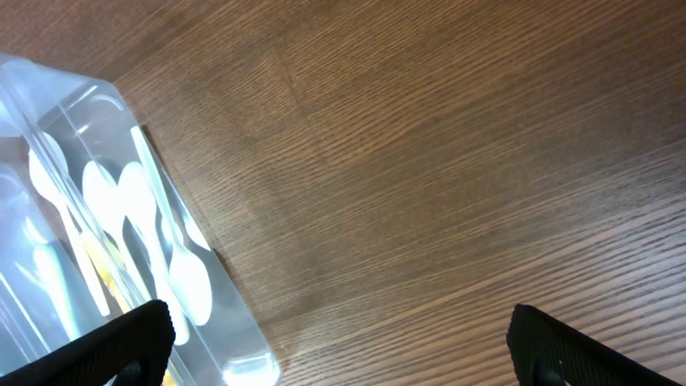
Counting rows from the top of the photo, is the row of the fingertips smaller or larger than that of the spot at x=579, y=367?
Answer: The row number is smaller for the fingertips.
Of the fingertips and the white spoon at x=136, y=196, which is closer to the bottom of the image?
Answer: The fingertips are nearer the bottom of the image than the white spoon at x=136, y=196.
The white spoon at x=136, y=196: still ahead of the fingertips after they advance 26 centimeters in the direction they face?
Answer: nope
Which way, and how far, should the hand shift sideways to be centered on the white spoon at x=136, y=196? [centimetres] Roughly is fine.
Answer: From here, 17 centimeters left.
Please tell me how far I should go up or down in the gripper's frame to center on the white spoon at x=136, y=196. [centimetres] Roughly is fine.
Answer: Shift 5 centimeters down.
